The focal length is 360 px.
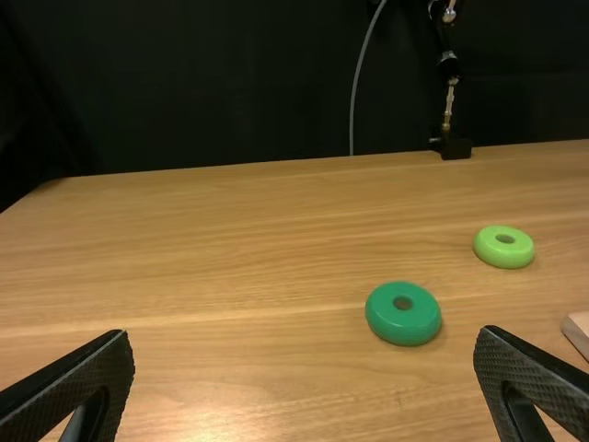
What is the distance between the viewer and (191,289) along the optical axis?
34.2 cm

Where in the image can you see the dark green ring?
(403,328)

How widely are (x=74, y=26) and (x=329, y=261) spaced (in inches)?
22.42

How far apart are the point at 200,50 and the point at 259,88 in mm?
116

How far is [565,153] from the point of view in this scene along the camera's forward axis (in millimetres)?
573

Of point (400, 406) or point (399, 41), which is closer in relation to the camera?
point (400, 406)

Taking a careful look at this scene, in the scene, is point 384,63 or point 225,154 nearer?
point 384,63

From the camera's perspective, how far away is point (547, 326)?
277mm

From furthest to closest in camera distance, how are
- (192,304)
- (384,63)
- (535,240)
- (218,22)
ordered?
(384,63) → (218,22) → (535,240) → (192,304)

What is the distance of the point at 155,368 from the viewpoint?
0.873ft

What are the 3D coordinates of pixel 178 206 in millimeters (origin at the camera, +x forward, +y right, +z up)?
(493, -164, 17)

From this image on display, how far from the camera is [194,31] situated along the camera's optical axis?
23.23 inches

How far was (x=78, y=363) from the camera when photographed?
68 mm

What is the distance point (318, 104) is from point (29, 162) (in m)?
0.50

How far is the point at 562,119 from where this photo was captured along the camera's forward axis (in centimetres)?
71.1

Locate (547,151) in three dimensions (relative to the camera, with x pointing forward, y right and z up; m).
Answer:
(0.581, 0.407, 0.111)

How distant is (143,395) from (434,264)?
0.899 feet

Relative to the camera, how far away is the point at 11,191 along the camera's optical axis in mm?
535
